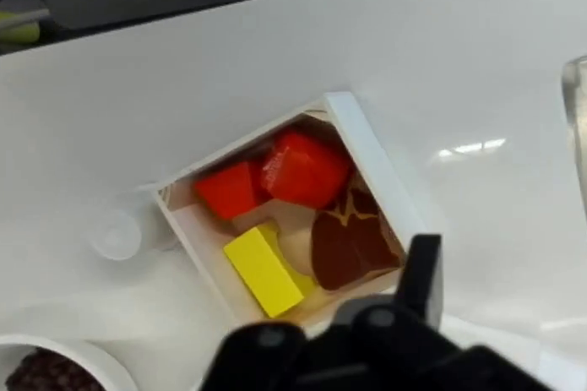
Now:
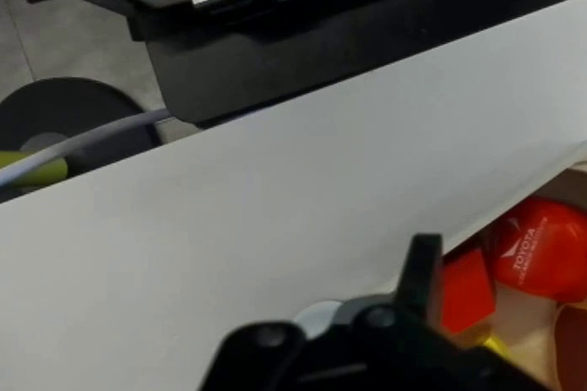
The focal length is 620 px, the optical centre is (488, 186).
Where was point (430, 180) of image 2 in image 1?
[235, 104]
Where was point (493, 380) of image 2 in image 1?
on the gripper
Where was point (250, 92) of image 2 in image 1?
[116, 11]
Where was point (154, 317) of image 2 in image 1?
[24, 178]
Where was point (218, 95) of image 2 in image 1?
[91, 11]
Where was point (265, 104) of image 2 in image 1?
[128, 23]
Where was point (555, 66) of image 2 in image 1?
[338, 28]
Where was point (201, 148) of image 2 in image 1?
[64, 54]
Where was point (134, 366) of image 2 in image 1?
[9, 212]
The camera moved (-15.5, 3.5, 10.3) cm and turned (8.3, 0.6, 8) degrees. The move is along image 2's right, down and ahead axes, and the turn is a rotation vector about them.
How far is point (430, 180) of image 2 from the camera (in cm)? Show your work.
Same point in image 1: (235, 104)
Lens distortion: small
Corrected for the turn = (235, 104) rotated by (-8.3, -0.6, -8) degrees = (226, 230)
Disparity in x = 226 − 430 = -204 px
Pixels from centre = 226 − 488 = -262 px
Depth = (focal length × move right − pixels from centre × move ahead) / disparity = (620 × (-15.5) − (-262) × 10.3) / (-204) = (-9610 − (-2698.6)) / (-204) = -6911.4 / (-204) = 33.9 cm
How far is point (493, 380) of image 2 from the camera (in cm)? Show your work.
Same point in image 1: it moves with the camera, so can't triangulate
Estimated depth ≈ 9.1 cm
